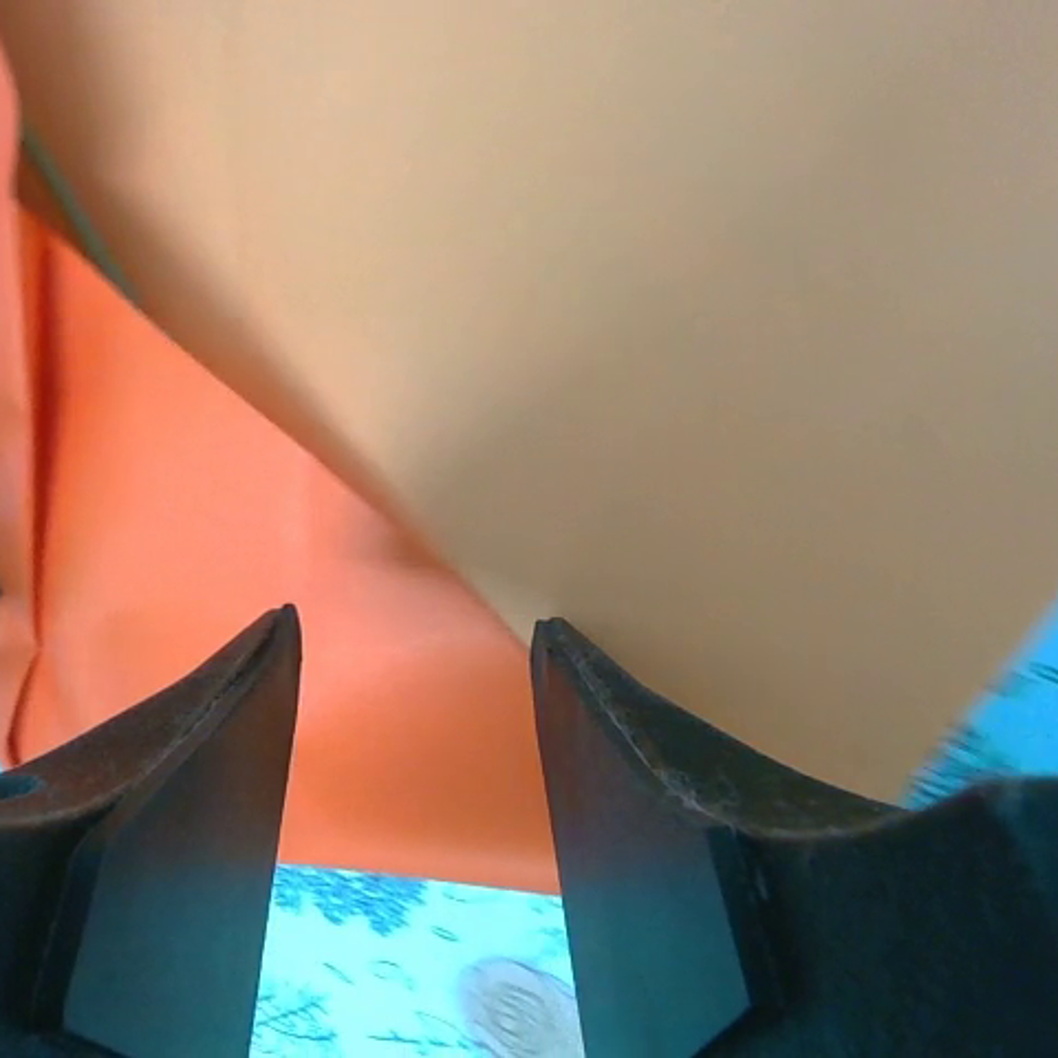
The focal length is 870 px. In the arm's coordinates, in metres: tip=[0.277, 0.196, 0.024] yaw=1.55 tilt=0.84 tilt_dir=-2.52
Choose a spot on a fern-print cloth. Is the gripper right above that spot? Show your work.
Fern-print cloth: at (384, 968)
Going straight down, the gripper lands at: (458, 615)
Gap right in the picture ≈ -0.019 m
Gap up in the picture ≈ -0.086 m
Picture right, in the arm's axes = (cos(yaw), sin(yaw)) = (cos(1.55), sin(1.55)) = (0.021, 1.000)
Picture up, in the arm's axes = (-sin(yaw), cos(yaw)) = (-1.000, 0.021)
Move = gap right × picture right + gap up × picture up = -0.019 × (0.021, 1.000) + (-0.086) × (-1.000, 0.021) = (0.086, -0.021) m
Target = tip + move = (0.277, 0.196) + (0.086, -0.021) = (0.363, 0.175) m
Length of the move = √(0.086² + (-0.021)²) = 0.089 m
Lined up (within 0.02 m)? 0.089 ≥ 0.02, so no
